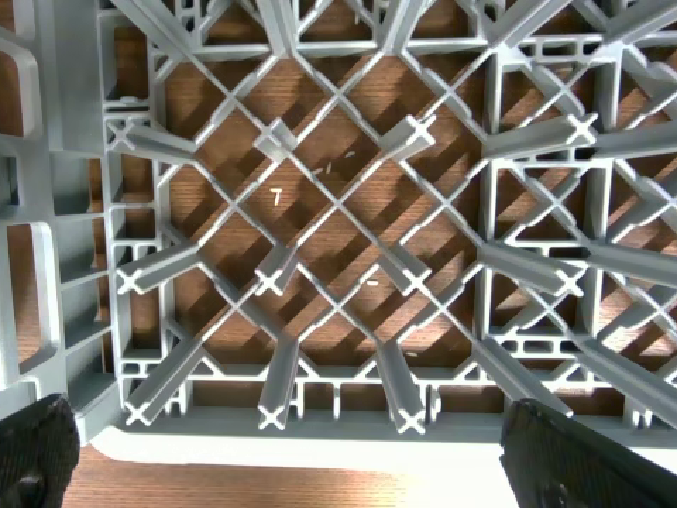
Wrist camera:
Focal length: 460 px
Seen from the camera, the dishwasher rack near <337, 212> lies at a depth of 25.5 cm.
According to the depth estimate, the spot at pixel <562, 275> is 17.0 cm from the camera.
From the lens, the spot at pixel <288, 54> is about 23.1 cm away.
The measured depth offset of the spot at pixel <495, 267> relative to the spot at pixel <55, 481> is 14.6 cm.
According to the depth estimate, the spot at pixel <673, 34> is 23.4 cm from the camera.
